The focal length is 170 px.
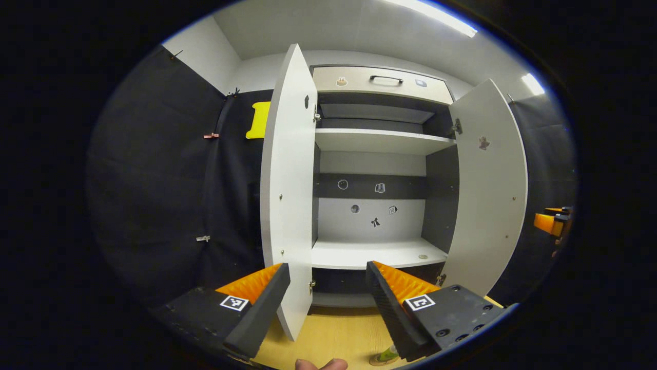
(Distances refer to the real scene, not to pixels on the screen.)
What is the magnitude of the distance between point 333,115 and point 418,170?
49.0cm

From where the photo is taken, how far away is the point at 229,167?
2.987 feet

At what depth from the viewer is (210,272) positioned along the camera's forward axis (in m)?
0.75

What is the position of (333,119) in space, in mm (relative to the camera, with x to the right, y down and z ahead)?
(29, -351, 706)

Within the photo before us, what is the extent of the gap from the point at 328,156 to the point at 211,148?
80.3cm

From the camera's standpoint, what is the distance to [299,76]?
27.1 centimetres

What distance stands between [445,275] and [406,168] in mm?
553

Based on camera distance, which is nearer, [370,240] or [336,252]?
[336,252]

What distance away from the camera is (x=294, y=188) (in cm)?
30.5

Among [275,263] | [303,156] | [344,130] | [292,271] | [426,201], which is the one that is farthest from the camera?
[426,201]

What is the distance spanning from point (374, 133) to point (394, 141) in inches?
4.35

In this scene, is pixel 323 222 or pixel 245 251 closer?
pixel 323 222

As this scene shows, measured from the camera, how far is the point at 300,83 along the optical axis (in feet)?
0.93

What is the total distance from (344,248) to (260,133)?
2.876ft

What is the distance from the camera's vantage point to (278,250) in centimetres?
22.2

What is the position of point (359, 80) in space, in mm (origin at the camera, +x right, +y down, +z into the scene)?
(108, -405, 440)

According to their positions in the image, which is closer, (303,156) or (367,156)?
(303,156)

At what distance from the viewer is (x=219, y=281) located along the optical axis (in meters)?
0.79

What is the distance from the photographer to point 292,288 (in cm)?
27.0

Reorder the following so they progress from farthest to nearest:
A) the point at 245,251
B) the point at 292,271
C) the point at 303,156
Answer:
the point at 245,251 → the point at 303,156 → the point at 292,271

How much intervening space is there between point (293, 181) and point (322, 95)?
1.299 ft

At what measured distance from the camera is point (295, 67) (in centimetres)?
23.8

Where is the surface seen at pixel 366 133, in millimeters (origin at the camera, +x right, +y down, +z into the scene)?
(121, -185, 473)
